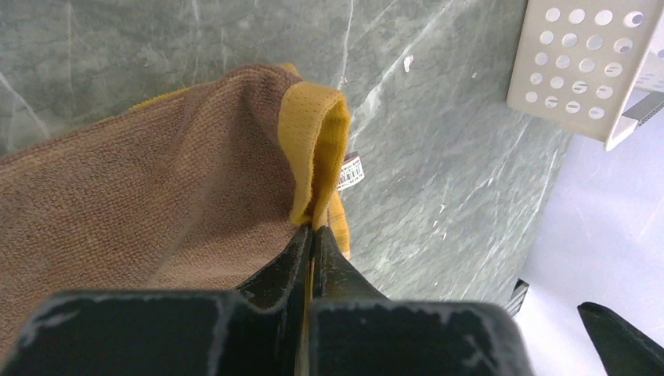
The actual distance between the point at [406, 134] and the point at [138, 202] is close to 167 mm.
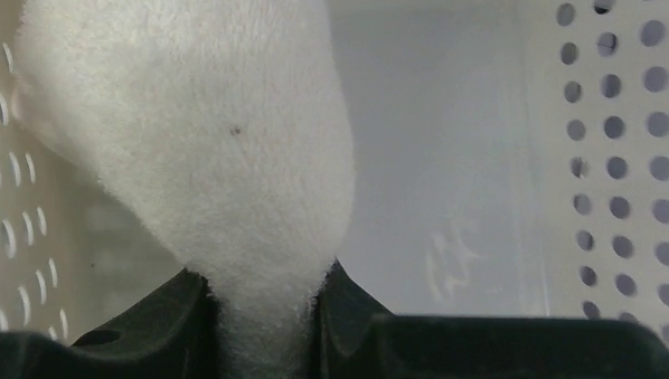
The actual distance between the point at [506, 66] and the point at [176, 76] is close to 157 mm.
